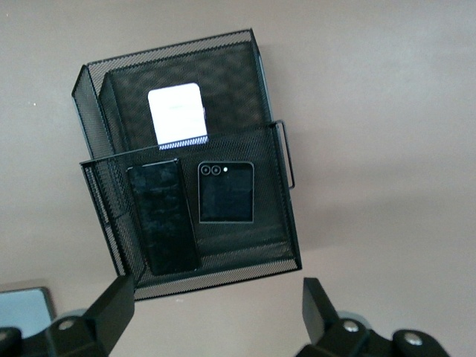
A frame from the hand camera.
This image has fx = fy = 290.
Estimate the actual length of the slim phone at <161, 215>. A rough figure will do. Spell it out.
fifteen centimetres
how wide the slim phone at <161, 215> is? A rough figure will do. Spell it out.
seven centimetres
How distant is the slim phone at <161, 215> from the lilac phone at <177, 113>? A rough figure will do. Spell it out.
fourteen centimetres
